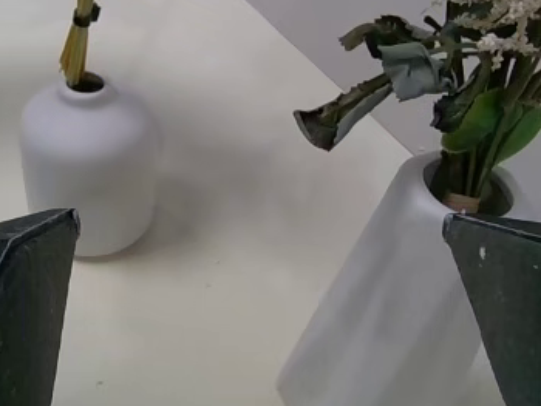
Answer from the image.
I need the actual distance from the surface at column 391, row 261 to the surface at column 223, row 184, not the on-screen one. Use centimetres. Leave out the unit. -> 19.7
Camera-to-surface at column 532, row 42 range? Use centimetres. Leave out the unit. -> 16.7
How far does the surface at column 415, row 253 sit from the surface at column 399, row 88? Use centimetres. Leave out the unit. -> 6.1
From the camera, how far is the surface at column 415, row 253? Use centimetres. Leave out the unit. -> 20.7
